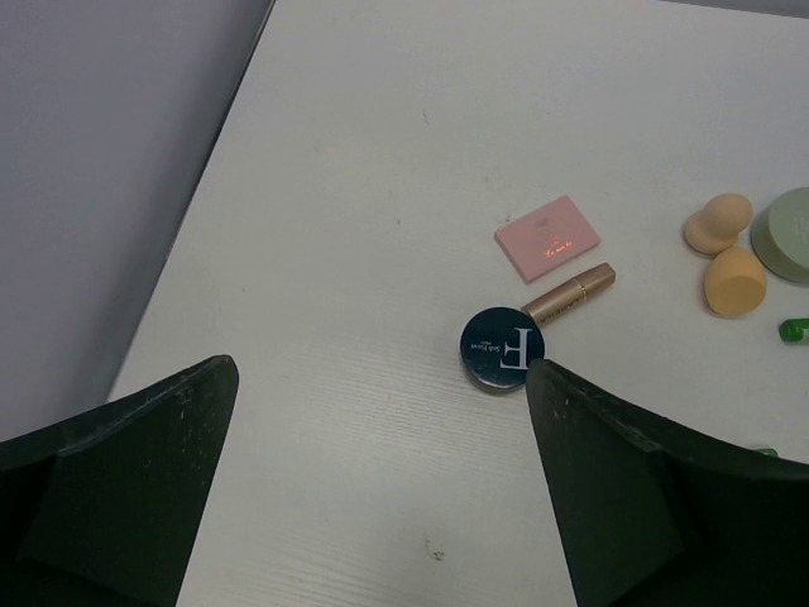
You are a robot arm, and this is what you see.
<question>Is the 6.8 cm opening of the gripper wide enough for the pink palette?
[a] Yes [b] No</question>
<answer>a</answer>
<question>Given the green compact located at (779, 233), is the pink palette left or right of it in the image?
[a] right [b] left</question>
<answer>b</answer>
